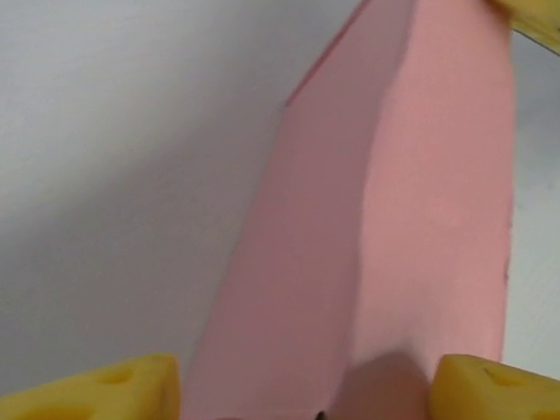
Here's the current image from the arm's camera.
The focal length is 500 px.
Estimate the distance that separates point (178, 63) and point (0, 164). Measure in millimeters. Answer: 80
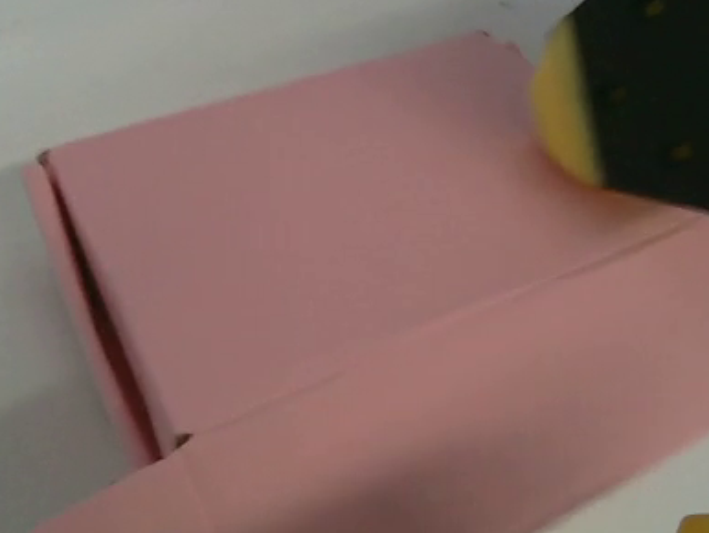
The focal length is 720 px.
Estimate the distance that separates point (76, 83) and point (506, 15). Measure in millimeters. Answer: 170
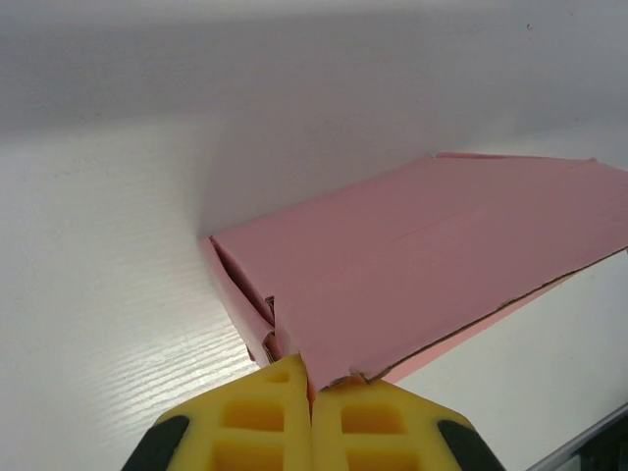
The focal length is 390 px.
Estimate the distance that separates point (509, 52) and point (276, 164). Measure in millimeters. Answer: 177
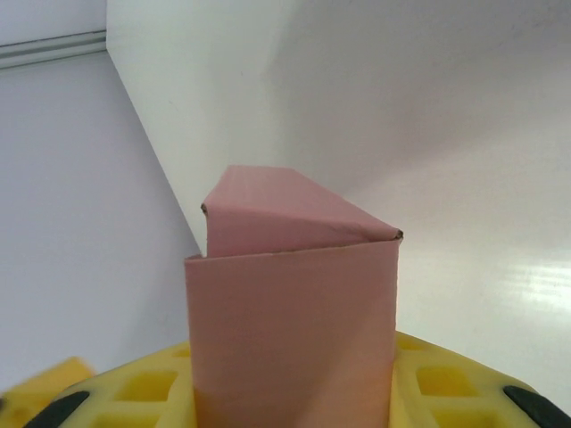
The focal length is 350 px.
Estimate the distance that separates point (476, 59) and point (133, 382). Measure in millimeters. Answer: 164
